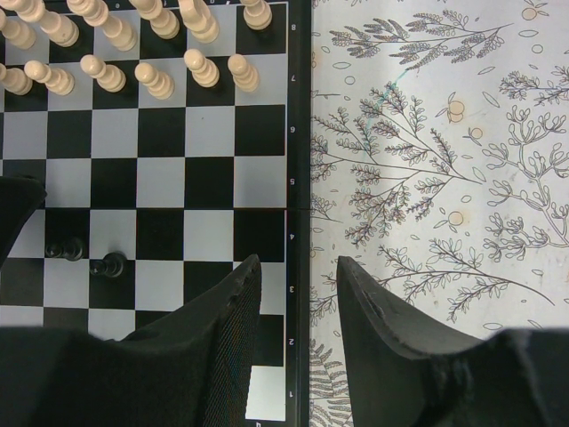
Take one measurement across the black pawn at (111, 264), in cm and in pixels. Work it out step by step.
Physical span: about 2.1 cm
Endpoints: (90, 264), (124, 264)
Span in pixels = 124 - 90 = 34 px
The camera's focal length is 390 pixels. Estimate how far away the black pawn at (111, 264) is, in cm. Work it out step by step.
Depth = focal length * physical span / span in pixels = 390 * 2.1 / 34 = 24.1 cm
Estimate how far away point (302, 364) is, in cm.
23.2
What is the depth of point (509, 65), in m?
0.24
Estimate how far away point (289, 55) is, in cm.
23.6
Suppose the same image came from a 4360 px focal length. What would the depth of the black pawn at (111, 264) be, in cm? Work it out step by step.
Depth = focal length * physical span / span in pixels = 4360 * 2.1 / 34 = 269.3 cm
